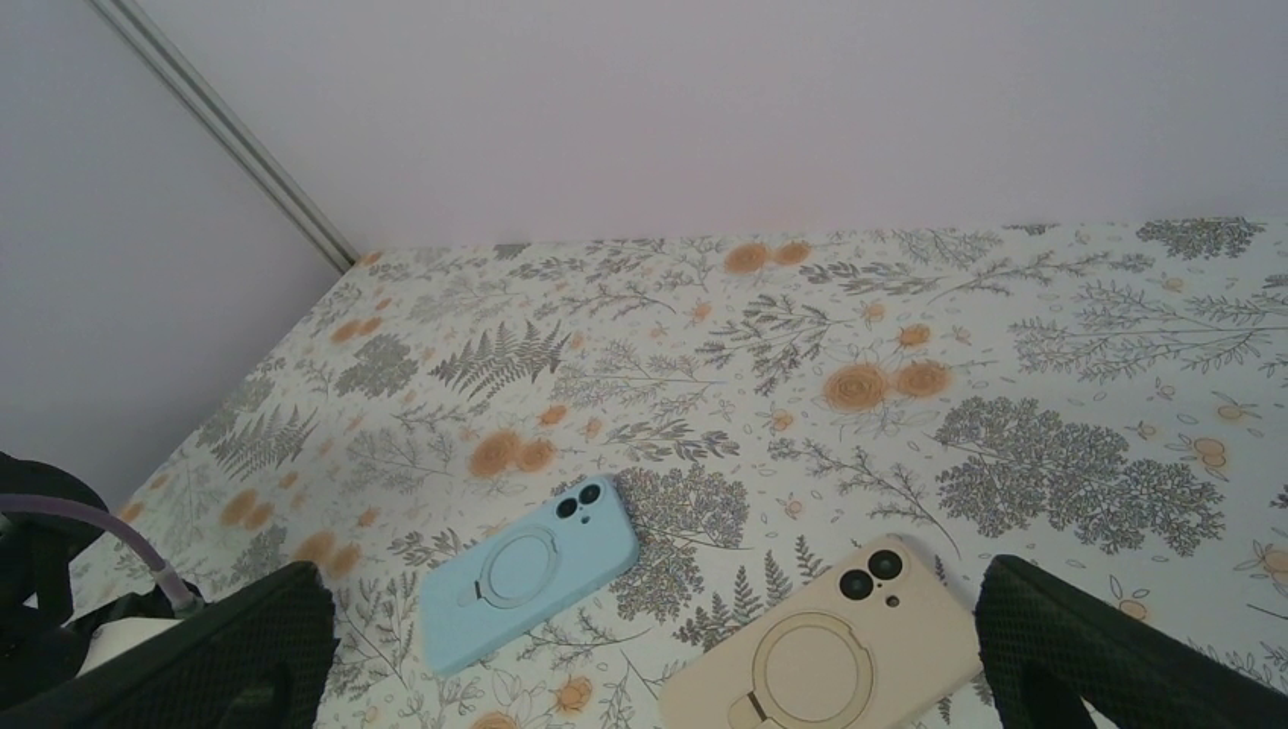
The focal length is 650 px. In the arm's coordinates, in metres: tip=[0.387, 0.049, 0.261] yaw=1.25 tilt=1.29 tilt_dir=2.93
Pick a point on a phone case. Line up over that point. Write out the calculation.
Phone case: at (538, 565)
Where the gripper would land: below the image
Error right in the image ≈ -0.174 m
Error up in the image ≈ 0.172 m
Image right, in the arm's axes = (cos(yaw), sin(yaw)) = (cos(1.25), sin(1.25)) = (0.315, 0.949)
Image up, in the arm's axes = (-sin(yaw), cos(yaw)) = (-0.949, 0.315)
Move = error right × image right + error up × image up = -0.174 × (0.315, 0.949) + 0.172 × (-0.949, 0.315) = (-0.218, -0.111) m
Goal = tip + move = (0.387, 0.049) + (-0.218, -0.111) = (0.169, -0.062) m
Length of the move = √((-0.218)² + (-0.111)²) = 0.245 m
Already lined up (within 0.02 m)? 0.245 ≥ 0.02, so no
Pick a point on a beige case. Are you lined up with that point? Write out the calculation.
Beige case: at (843, 664)
Where the gripper would land: below the image
Error right in the image ≈ 0.001 m
Error up in the image ≈ 0.085 m
Image right, in the arm's axes = (cos(yaw), sin(yaw)) = (cos(1.25), sin(1.25)) = (0.315, 0.949)
Image up, in the arm's axes = (-sin(yaw), cos(yaw)) = (-0.949, 0.315)
Move = error right × image right + error up × image up = 0.001 × (0.315, 0.949) + 0.085 × (-0.949, 0.315) = (-0.080, 0.028) m
Goal = tip + move = (0.387, 0.049) + (-0.080, 0.028) = (0.307, 0.077) m
Length of the move = √((-0.080)² + 0.028²) = 0.085 m
Lined up (within 0.02 m)? 0.085 ≥ 0.02, so no
